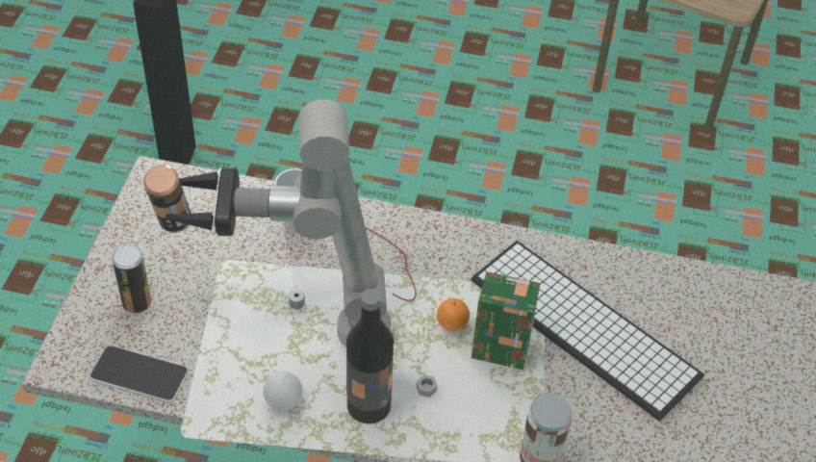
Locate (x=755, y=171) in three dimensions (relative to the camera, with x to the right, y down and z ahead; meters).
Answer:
(1.071, -0.182, 3.820)

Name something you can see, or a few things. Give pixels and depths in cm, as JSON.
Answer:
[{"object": "jar", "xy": [546, 429], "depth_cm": 193.8}, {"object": "keyboard", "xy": [599, 335], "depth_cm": 221.5}]

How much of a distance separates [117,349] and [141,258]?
6.63 inches

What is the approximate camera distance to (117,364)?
7.058ft

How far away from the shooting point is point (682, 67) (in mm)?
4127

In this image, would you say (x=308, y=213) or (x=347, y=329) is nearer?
(x=308, y=213)

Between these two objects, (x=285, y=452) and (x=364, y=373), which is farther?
(x=285, y=452)

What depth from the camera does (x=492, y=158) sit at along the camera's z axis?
3.819m

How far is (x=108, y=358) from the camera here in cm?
215.9

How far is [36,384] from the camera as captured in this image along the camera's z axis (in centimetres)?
212.8

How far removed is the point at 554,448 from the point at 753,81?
8.057ft

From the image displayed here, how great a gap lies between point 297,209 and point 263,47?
7.649ft

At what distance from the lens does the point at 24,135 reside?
3816 millimetres

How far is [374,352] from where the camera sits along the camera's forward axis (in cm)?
195.2

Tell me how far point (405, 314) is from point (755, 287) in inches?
26.05

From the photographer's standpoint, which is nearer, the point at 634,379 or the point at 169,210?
the point at 169,210

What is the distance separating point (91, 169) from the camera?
3.730 metres

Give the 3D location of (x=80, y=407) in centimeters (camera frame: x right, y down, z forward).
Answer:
(-84.0, 45.3, 317.9)
